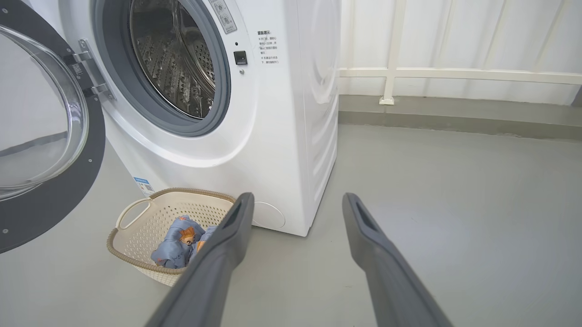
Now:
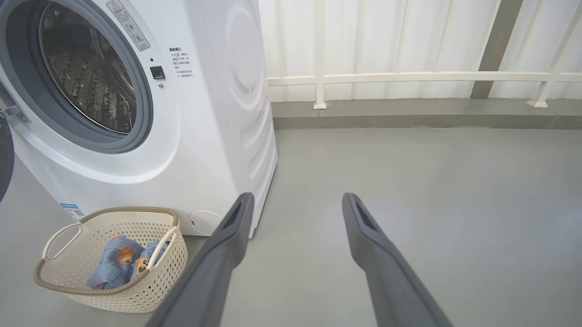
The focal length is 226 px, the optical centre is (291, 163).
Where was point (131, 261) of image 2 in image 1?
[192, 241]
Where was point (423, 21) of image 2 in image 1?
[525, 11]
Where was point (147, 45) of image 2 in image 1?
[234, 28]
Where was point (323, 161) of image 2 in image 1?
[387, 163]
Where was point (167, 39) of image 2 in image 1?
[257, 21]
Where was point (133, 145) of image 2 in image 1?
[206, 130]
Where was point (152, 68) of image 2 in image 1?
[235, 53]
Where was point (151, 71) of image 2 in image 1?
[234, 56]
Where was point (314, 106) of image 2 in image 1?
[380, 101]
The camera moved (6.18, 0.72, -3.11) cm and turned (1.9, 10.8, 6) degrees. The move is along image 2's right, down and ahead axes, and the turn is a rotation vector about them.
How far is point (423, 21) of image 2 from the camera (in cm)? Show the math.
In image 1: (525, 11)
Lens distortion: too large to triangulate
Estimated depth ≈ 97.7 cm
